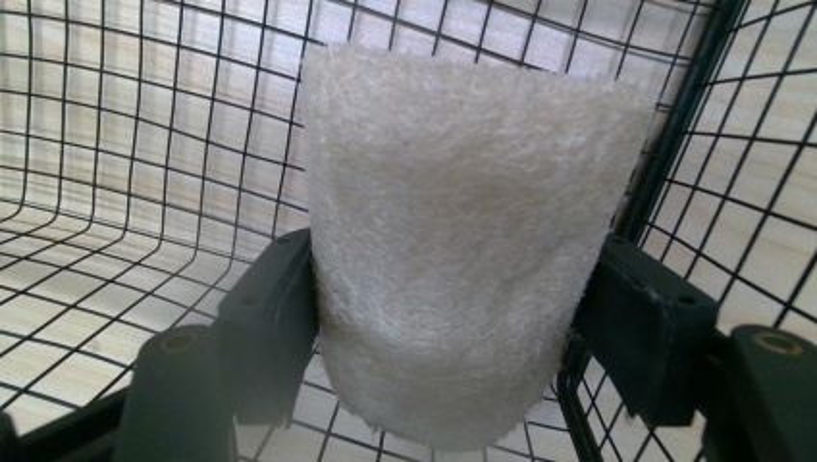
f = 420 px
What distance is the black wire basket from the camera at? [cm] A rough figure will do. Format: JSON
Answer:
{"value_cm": 14}
